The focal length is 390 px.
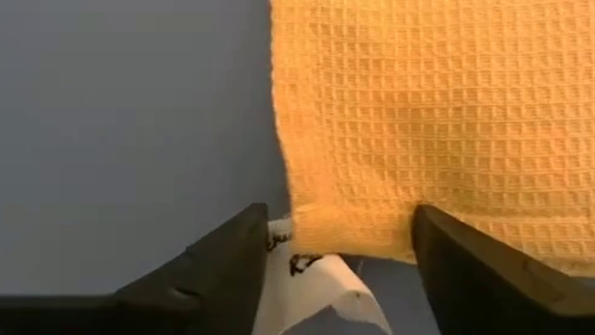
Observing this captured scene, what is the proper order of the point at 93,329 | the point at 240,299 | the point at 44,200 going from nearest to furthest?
1. the point at 93,329
2. the point at 240,299
3. the point at 44,200

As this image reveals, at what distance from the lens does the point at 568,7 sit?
10.2 centimetres

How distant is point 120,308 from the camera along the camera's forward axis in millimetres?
36

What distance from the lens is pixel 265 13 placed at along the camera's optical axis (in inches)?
4.54

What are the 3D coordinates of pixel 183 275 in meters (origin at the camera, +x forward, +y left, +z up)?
(0.065, 0.019, -0.018)

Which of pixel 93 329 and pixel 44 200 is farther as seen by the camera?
pixel 44 200

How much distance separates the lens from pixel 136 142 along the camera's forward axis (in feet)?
0.413

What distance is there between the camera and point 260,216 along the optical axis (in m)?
0.096

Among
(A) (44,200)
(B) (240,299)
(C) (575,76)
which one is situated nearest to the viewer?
(B) (240,299)

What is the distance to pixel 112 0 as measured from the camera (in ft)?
0.407

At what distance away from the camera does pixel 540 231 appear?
0.102 metres

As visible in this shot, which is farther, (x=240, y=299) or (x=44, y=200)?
(x=44, y=200)

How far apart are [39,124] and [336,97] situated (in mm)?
101

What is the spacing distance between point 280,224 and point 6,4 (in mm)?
121

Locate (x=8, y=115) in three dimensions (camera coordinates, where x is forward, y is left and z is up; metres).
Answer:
(0.134, 0.100, 0.018)

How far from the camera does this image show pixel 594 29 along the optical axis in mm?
100

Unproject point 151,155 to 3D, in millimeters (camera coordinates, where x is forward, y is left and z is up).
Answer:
(125, 47, 4)

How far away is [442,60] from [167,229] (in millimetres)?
98

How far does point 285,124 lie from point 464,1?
0.203 feet

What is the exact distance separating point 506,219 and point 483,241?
0.029 meters

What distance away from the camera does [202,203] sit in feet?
0.403

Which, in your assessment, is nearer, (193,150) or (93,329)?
(93,329)

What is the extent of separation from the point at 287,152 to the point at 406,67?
1.64 inches
